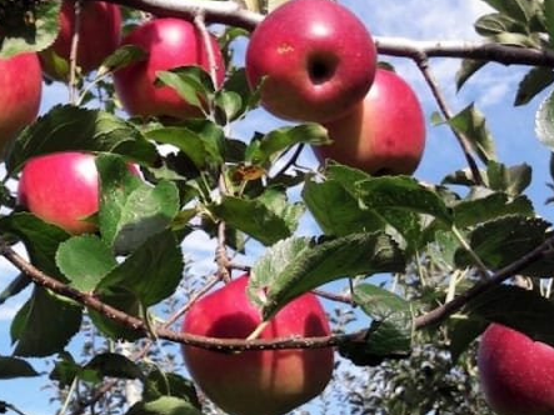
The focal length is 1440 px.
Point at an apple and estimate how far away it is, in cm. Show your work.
Pixel: (256, 369)
Endpoints: (183, 325), (328, 381)
Span in pixels = sqrt((328 - 183)^2 + (381 - 325)^2) = 155 px
Physical span: about 8.5 cm
Distance = focal length * physical span / span in pixels = 1440 * 8.5 / 155 = 79.0 cm
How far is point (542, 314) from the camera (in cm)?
66.6
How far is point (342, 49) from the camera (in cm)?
81.6
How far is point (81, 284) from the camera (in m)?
0.636
